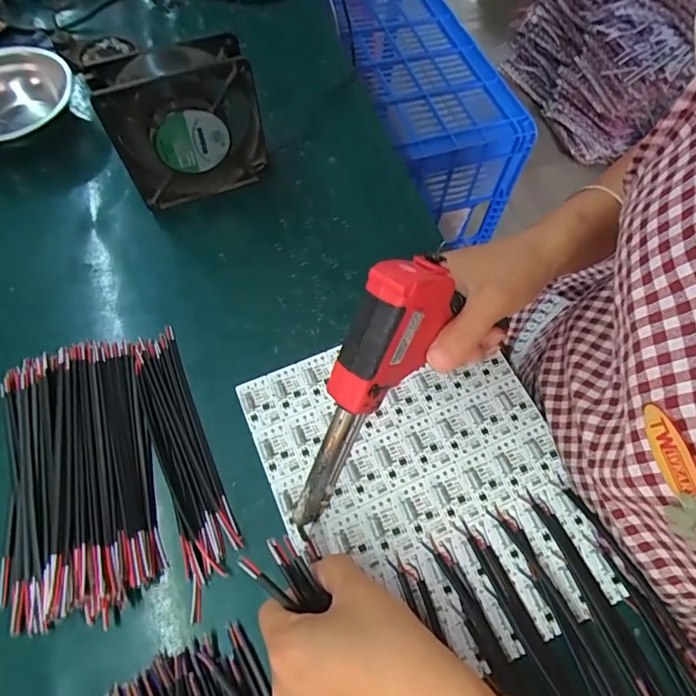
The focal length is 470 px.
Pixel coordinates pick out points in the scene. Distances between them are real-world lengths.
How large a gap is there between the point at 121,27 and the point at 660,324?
1.972 ft

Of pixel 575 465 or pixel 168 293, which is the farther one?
pixel 168 293

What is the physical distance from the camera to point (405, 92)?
0.909 metres

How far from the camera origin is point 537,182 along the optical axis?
1.503 meters

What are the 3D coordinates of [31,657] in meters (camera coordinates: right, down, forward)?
(-0.192, 0.189, 0.285)

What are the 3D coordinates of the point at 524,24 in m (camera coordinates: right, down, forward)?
(0.574, -1.050, 1.524)

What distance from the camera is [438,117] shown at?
0.888m

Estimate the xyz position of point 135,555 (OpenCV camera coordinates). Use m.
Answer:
(-0.136, 0.133, 0.300)

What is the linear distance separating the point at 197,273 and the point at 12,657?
0.294m

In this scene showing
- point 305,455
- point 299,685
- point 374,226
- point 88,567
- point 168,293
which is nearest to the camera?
point 299,685

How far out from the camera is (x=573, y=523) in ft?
1.052

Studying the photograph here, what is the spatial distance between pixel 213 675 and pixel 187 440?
14.6 centimetres

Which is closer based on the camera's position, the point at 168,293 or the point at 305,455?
the point at 305,455

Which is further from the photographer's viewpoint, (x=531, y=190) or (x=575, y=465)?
(x=531, y=190)

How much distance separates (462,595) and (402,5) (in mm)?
1242

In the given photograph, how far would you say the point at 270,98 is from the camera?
502mm

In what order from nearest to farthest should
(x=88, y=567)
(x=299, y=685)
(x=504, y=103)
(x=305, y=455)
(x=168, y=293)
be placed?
(x=299, y=685)
(x=88, y=567)
(x=305, y=455)
(x=168, y=293)
(x=504, y=103)

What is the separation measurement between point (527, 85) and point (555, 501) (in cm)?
168.1

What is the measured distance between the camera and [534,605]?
0.301m

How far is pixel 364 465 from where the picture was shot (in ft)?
1.117

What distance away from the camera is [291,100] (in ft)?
1.637

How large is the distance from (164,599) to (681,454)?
30.5cm

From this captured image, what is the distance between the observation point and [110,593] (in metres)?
0.283
